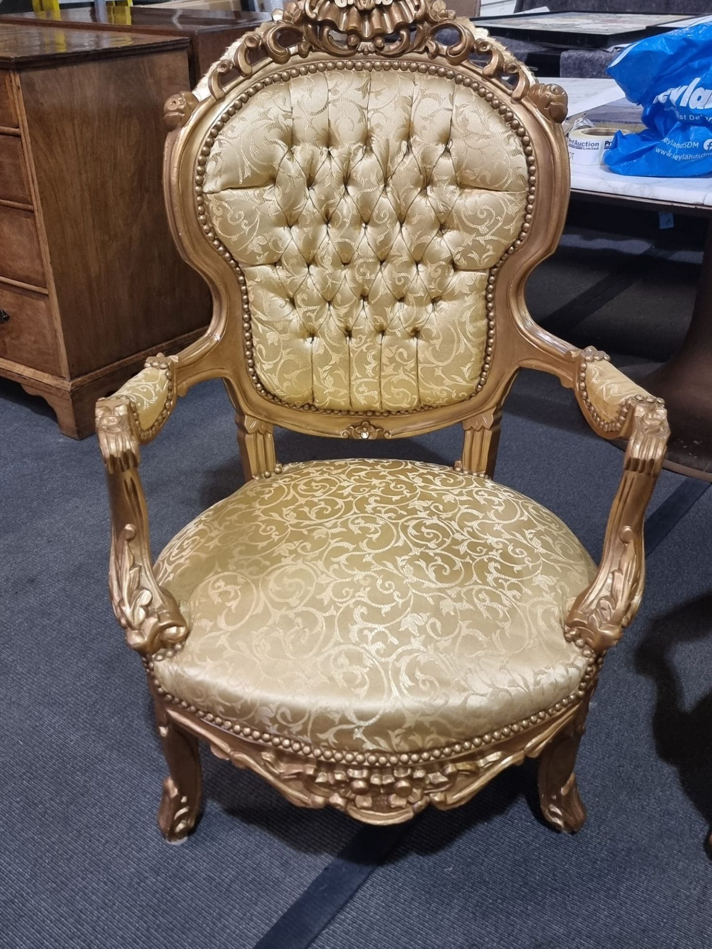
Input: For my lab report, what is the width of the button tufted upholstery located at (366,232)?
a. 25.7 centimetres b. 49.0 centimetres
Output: b.
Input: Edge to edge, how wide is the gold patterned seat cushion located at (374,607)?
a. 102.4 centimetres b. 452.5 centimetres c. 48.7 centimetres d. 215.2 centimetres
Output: c.
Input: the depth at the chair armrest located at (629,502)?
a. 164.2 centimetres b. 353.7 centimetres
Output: a.
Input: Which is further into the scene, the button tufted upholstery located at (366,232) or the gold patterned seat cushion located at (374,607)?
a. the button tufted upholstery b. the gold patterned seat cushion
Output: a.
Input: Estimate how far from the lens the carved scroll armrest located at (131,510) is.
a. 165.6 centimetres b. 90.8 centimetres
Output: a.
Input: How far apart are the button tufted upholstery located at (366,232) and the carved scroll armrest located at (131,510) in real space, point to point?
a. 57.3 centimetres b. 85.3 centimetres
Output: a.
